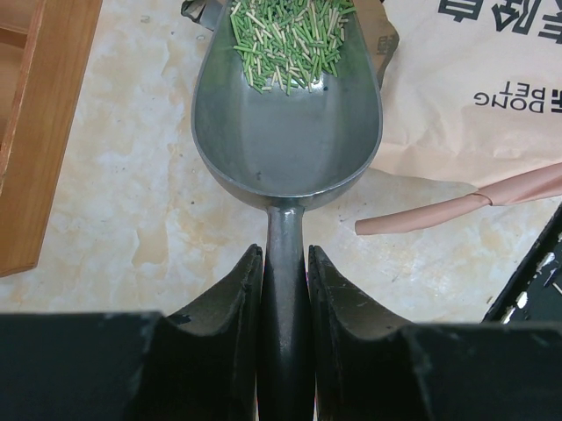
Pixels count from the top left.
does the camera sit more than 14 centimeters from the point at [147, 261]
Answer: yep
does the camera sit more than 20 centimeters from the point at [279, 350]
Answer: nope
does the camera sit more than 30 centimeters from the grey scoop near [286, 132]
Answer: nope
